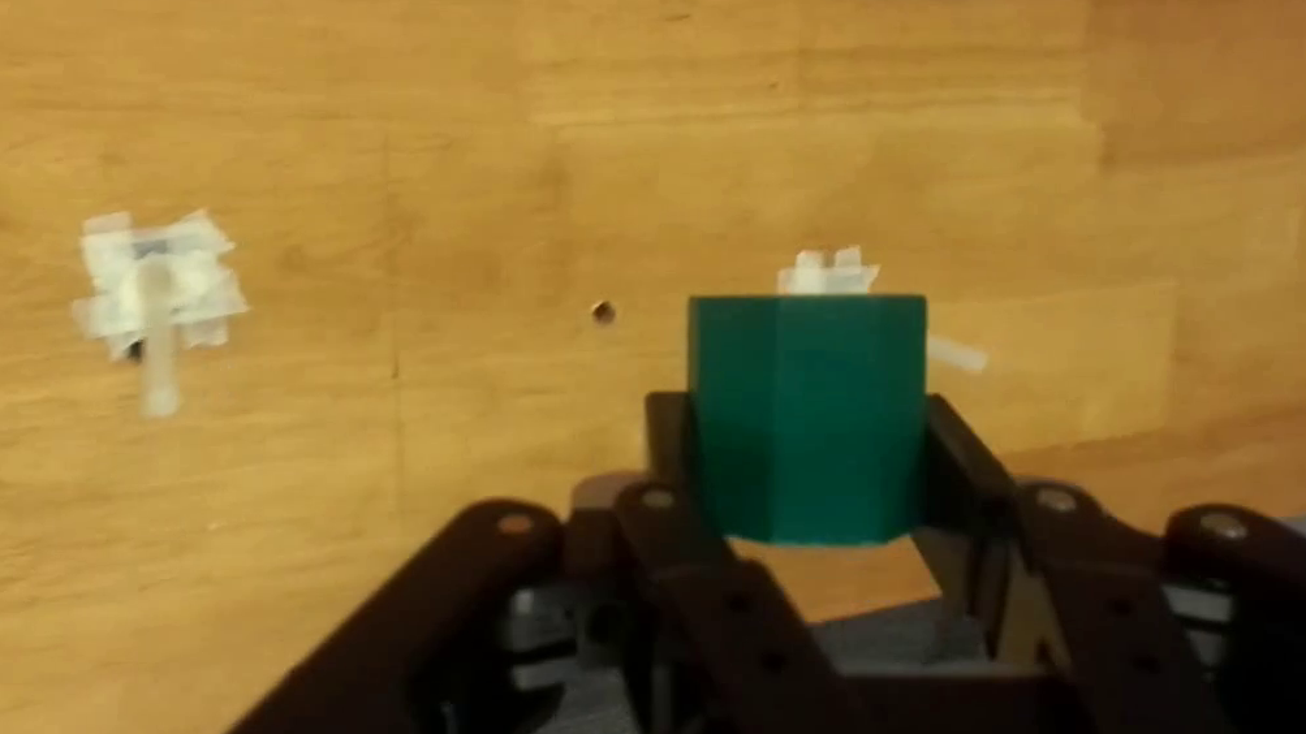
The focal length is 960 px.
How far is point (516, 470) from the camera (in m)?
0.366
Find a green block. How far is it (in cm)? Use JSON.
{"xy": [810, 418], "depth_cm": 14.5}
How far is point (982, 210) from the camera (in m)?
0.420
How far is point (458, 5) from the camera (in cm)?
32.1
